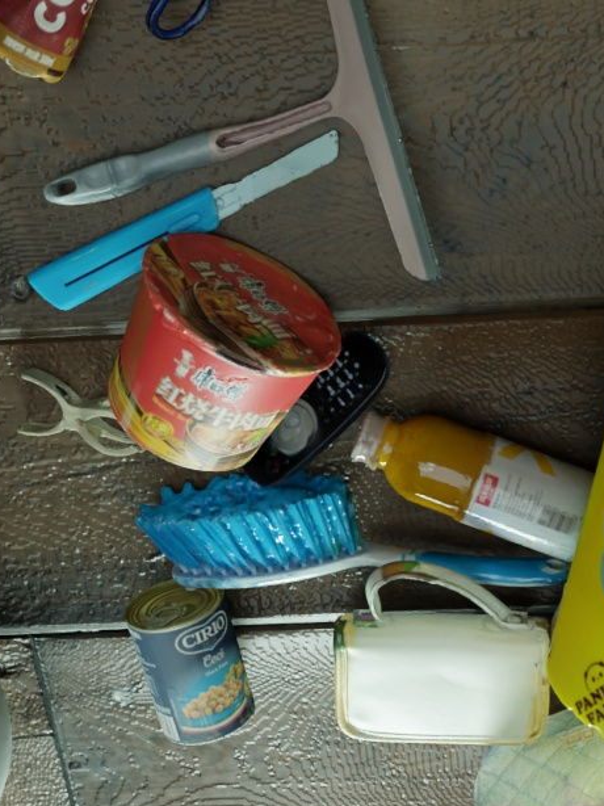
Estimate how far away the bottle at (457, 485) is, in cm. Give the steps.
Edge pixels: (356, 435), (582, 520)
Real span across the view ≈ 17.3 cm
Span in the image = √((582 - 356)² + (520 - 435)²) = 241 px
Focal length ≈ 1200 px
Depth = focal length · real span / span in the image = 1200 · 17.3 / 241 = 86.1 cm
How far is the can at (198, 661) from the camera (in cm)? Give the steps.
Edge pixels: (169, 580), (215, 741)
Real span across the view ≈ 12.9 cm
Span in the image = √((215 - 169)² + (741 - 580)²) = 167 px
Depth = focal length · real span / span in the image = 1200 · 12.9 / 167 = 92.7 cm
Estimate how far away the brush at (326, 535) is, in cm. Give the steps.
Edge pixels: (171, 562), (567, 565)
Real span across the view ≈ 29.2 cm
Span in the image = √((567 - 171)² + (565 - 562)²) = 396 px
Depth = focal length · real span / span in the image = 1200 · 29.2 / 396 = 88.5 cm
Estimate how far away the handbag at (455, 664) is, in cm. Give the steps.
Edge pixels: (333, 653), (548, 653)
Real span across the view ≈ 16.2 cm
Span in the image = 548 - 333 = 215 px
Depth = focal length · real span / span in the image = 1200 · 16.2 / 215 = 90.4 cm
